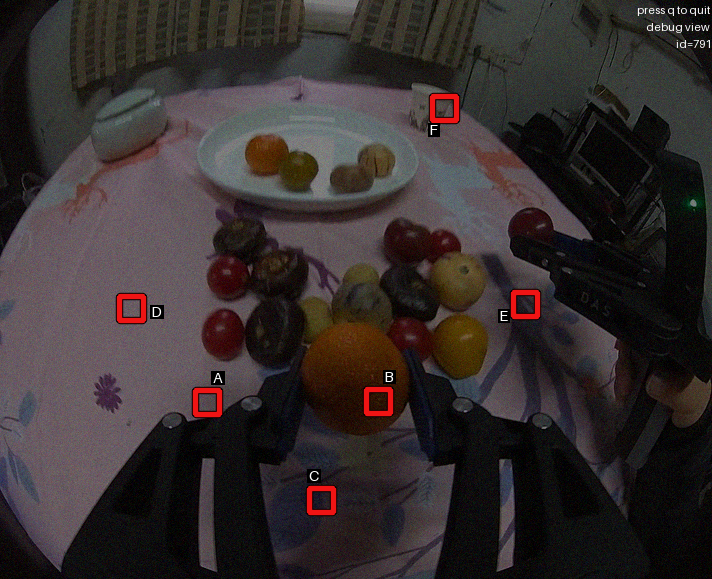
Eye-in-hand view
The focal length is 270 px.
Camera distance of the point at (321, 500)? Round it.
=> About 11 cm.
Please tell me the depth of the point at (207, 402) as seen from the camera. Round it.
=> About 14 cm from the camera.
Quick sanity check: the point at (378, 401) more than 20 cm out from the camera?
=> No.
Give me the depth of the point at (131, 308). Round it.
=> Close to 16 cm.
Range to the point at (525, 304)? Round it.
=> About 23 cm.
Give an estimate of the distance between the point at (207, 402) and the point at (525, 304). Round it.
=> Somewhere around 27 cm.
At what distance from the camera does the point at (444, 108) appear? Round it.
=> Roughly 36 cm.
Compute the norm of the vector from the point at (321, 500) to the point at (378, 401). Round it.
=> It comes to 9 cm.
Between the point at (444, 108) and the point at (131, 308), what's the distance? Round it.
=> roughly 48 cm
